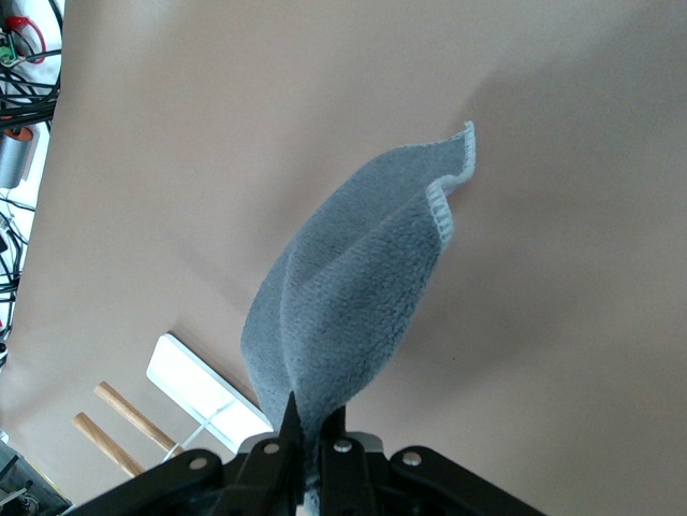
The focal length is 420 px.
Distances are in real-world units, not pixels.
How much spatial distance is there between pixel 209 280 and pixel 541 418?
0.374 m

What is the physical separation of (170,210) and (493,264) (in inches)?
13.83

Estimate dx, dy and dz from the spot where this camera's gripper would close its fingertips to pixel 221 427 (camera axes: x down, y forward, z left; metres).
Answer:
(0.171, 0.407, 0.161)

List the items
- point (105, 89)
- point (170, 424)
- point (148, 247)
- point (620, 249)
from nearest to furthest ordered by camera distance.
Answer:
point (620, 249), point (105, 89), point (148, 247), point (170, 424)

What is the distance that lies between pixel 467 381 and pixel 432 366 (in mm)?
35

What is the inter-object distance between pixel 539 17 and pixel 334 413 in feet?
0.934

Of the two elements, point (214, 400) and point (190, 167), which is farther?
point (214, 400)

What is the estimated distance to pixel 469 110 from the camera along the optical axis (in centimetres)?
30.9

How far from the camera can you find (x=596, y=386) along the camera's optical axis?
1.121 feet

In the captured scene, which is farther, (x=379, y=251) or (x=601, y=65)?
(x=601, y=65)

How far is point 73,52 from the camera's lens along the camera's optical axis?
0.440 meters

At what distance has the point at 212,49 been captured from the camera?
0.376 m

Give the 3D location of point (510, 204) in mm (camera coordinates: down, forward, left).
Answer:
(-43, 321, -127)

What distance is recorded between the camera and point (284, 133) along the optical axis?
0.378 metres

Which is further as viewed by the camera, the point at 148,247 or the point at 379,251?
the point at 148,247

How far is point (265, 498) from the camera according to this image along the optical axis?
89 millimetres

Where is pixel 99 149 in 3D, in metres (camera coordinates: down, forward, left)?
(-0.128, 0.481, 0.288)

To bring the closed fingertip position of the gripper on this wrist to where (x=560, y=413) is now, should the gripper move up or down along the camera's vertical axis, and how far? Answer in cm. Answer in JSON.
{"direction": "down", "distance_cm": 7.5}

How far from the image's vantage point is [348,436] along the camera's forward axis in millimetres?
126

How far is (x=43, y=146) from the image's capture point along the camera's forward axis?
53.2 cm

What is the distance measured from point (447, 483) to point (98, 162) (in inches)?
20.91

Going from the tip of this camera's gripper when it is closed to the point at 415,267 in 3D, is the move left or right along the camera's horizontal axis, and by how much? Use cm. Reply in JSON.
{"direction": "right", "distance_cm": 3.5}

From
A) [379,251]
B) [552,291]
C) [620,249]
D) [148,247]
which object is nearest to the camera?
[379,251]

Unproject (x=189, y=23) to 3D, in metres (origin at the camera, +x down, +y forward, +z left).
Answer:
(-0.215, 0.375, 0.143)

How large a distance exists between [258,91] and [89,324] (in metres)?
0.471

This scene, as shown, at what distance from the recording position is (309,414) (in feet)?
0.435

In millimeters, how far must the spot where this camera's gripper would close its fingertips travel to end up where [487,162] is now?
236
